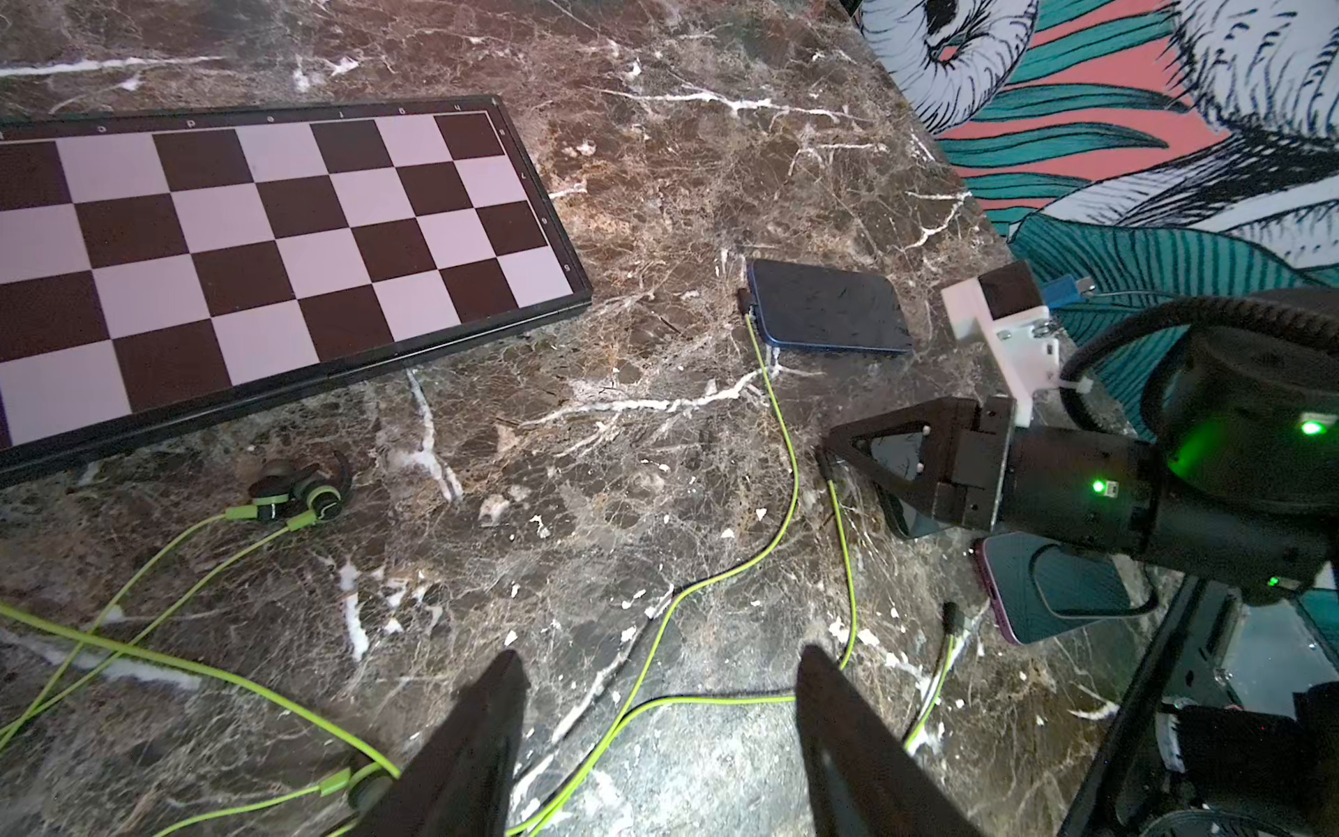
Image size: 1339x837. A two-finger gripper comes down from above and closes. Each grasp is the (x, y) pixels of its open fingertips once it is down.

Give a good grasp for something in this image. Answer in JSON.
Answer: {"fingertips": [[209, 474], [376, 526]]}

